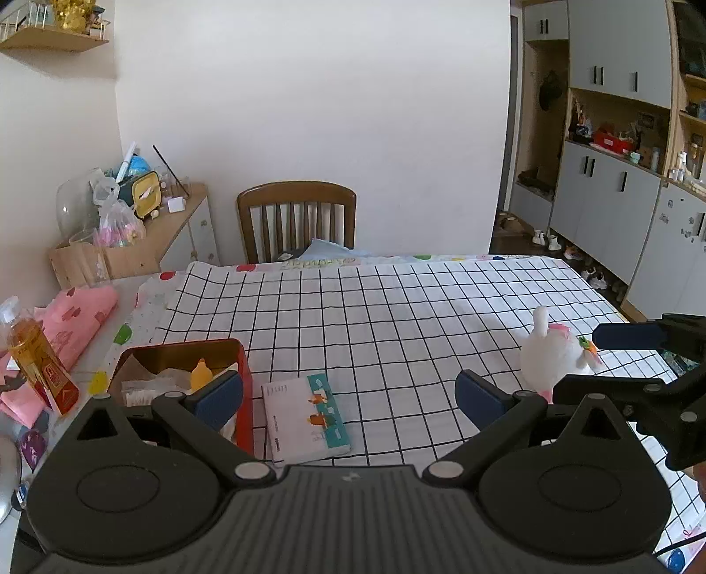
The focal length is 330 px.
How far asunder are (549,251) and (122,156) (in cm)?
293.5

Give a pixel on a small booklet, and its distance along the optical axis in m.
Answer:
[306, 417], 0.358 m

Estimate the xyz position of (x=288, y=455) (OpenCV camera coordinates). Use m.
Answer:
(-0.064, 0.171, 0.318)

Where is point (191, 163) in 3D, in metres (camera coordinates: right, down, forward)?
(-0.617, -0.509, 1.115)

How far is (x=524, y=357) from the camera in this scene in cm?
41.1

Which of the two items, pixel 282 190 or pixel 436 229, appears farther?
pixel 436 229

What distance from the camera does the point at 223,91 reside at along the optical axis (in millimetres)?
992

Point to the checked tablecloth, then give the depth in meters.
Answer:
(374, 309), 0.570 meters

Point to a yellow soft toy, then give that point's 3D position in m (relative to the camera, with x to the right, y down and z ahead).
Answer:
(200, 372), at (-0.165, 0.087, 0.334)

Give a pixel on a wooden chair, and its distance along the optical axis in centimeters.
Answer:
[295,218], 127.3 centimeters

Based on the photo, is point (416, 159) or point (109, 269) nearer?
point (109, 269)

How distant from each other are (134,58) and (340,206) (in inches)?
41.59

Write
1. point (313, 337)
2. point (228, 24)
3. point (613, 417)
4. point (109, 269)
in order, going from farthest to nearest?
1. point (228, 24)
2. point (109, 269)
3. point (313, 337)
4. point (613, 417)

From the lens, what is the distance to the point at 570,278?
0.660 m

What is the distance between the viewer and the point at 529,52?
2.145 m

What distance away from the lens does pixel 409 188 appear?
4.367ft

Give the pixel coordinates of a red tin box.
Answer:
(246,404)

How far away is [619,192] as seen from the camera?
5.338ft

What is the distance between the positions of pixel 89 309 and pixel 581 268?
2934 mm

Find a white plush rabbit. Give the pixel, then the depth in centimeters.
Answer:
(552, 353), 36.6 centimeters

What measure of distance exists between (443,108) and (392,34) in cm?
37.6

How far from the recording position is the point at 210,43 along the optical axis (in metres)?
0.872

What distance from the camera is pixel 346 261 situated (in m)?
0.709
